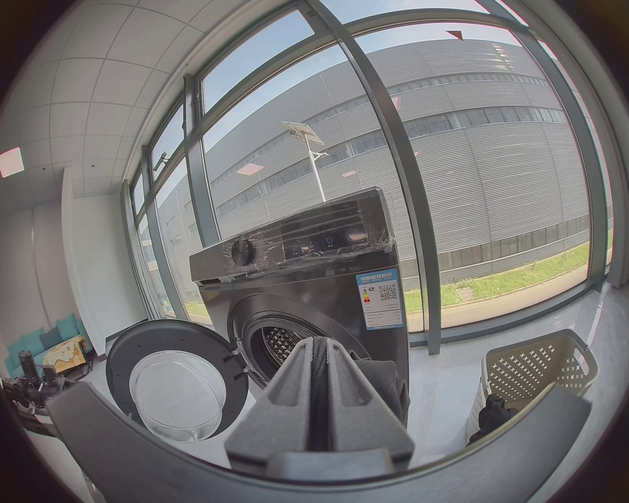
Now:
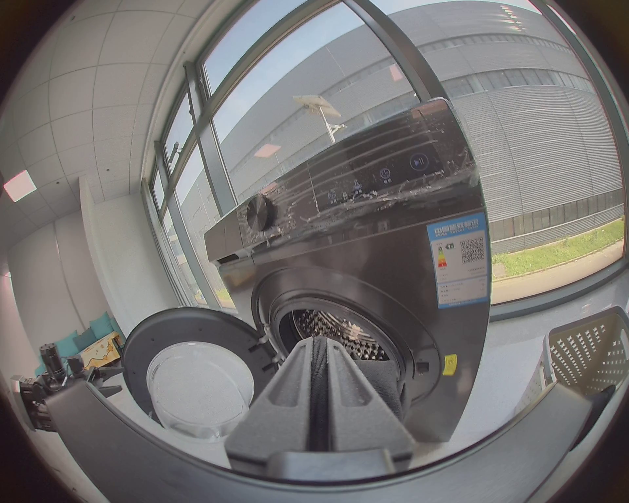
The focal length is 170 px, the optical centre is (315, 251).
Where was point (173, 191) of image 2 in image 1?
[154, 198]
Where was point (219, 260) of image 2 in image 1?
[202, 281]
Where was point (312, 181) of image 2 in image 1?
[282, 236]
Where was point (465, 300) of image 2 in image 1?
[386, 326]
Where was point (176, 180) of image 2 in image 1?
[158, 188]
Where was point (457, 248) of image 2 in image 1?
[377, 290]
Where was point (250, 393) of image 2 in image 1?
[223, 399]
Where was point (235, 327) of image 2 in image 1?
[212, 339]
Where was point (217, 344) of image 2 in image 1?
[195, 354]
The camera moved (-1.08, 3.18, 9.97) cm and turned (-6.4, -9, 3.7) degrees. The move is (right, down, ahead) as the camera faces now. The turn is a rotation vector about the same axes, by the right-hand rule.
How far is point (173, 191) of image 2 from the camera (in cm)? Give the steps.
Same point in image 1: (154, 198)
Lens distortion: too large to triangulate
Depth by eye ~ 205.8 cm
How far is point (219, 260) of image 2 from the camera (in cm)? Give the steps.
Same point in image 1: (202, 281)
Lens distortion: too large to triangulate
Depth by eye ~ 41.9 cm
